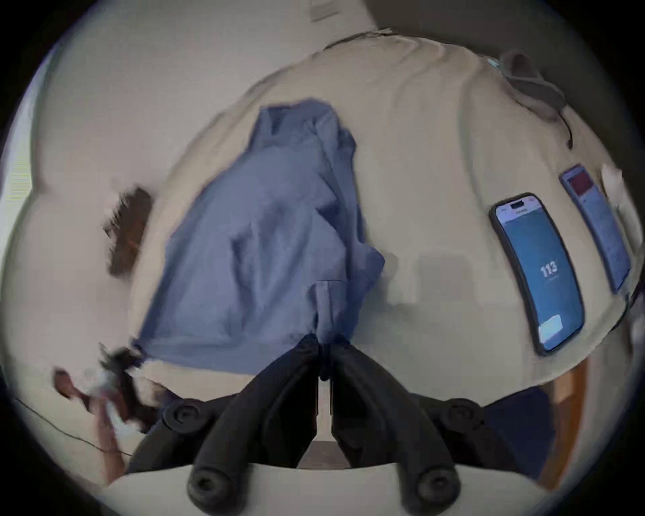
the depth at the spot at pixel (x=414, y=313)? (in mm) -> 150 mm.
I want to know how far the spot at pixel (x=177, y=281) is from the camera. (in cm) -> 37.0 cm.
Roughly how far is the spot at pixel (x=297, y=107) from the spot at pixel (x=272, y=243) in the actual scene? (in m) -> 0.354 m.
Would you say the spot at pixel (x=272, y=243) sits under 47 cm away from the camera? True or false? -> True.
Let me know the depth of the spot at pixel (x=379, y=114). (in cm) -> 24.8 cm.
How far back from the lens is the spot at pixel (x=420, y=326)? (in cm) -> 14.4 cm.
